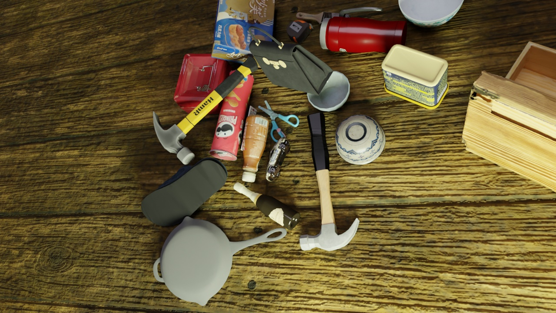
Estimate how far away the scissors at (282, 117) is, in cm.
103.3
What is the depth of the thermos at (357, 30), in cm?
97.8
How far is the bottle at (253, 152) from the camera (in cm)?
100.1
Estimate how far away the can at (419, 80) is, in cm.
88.6
